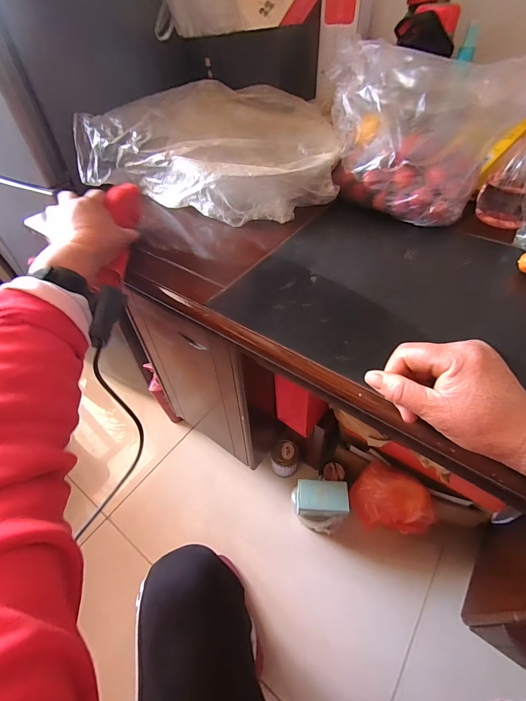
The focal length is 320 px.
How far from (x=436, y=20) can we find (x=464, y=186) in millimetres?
256

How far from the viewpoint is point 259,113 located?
616 mm

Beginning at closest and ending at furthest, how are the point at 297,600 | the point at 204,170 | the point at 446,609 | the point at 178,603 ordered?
the point at 178,603
the point at 204,170
the point at 446,609
the point at 297,600

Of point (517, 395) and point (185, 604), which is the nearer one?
point (517, 395)

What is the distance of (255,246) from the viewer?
490 mm

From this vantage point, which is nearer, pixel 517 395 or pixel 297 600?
pixel 517 395

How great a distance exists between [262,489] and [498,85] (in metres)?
1.03

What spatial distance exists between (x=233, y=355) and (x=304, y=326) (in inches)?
8.61

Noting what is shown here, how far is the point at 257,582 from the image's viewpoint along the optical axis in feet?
3.01

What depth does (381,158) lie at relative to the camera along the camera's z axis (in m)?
0.47

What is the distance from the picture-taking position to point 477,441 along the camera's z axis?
0.763 ft

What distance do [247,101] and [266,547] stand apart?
1112mm

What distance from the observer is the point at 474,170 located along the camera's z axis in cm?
46.8

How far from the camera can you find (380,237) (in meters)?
0.49

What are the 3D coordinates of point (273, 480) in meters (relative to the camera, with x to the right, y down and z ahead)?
(0.034, 0.411, 1.020)

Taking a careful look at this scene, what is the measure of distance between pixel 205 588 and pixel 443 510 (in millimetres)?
651

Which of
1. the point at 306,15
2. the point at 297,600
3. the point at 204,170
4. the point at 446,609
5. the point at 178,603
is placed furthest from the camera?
the point at 297,600

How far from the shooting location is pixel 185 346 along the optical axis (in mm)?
674

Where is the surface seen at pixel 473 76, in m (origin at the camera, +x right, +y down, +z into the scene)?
(0.271, -0.354, 0.417)

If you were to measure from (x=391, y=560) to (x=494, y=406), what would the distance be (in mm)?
973

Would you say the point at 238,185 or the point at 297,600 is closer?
the point at 238,185

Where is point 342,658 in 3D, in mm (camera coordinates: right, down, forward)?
(195, 752, 790)

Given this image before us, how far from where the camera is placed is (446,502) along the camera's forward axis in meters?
0.81
